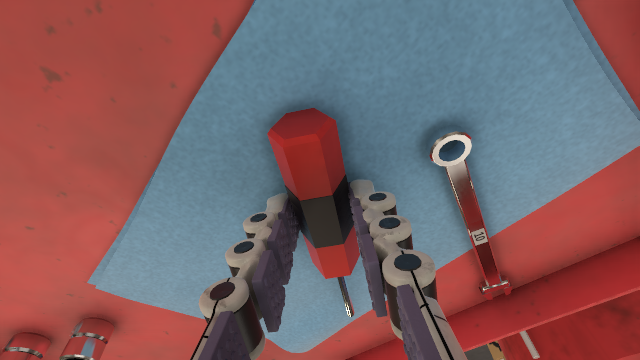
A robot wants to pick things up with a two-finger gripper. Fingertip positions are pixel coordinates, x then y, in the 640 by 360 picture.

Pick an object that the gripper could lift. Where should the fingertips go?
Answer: [[449, 239], [502, 220]]

